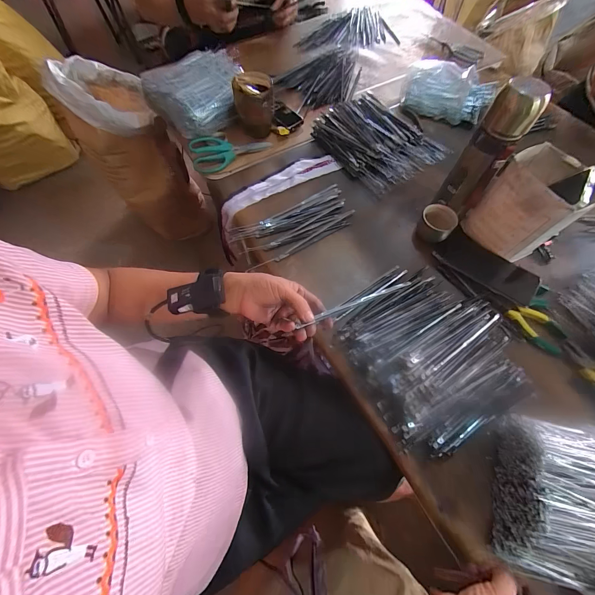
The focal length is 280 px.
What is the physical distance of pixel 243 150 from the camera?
0.657 metres

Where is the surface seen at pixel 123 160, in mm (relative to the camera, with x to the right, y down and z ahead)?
(-566, -444, 924)

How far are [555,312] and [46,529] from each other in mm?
681

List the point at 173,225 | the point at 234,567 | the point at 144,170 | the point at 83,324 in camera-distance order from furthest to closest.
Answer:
the point at 173,225 > the point at 144,170 > the point at 234,567 > the point at 83,324

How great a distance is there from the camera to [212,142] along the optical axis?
636mm

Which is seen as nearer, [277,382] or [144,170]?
[277,382]

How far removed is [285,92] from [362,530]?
102.6cm

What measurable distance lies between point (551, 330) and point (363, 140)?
0.508 metres

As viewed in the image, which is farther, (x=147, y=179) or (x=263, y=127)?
(x=147, y=179)

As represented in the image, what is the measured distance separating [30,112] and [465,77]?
64.15 inches

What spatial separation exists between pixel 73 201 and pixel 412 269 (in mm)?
1757

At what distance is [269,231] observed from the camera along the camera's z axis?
555 mm

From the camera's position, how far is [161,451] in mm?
271

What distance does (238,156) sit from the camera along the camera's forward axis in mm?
653

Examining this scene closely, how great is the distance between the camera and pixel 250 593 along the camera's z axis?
0.696 metres

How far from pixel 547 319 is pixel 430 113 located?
542 millimetres

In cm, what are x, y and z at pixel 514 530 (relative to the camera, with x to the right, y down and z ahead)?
(25.2, 27.0, 33.0)

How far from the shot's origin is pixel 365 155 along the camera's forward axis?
60.7 cm

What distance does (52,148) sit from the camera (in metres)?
1.285

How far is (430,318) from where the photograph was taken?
0.465m

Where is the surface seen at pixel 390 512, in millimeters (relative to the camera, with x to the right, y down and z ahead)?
(276, 639, 846)

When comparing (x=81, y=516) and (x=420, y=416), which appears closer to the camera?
(x=81, y=516)

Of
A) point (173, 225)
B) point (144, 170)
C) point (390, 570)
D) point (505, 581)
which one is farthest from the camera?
point (173, 225)
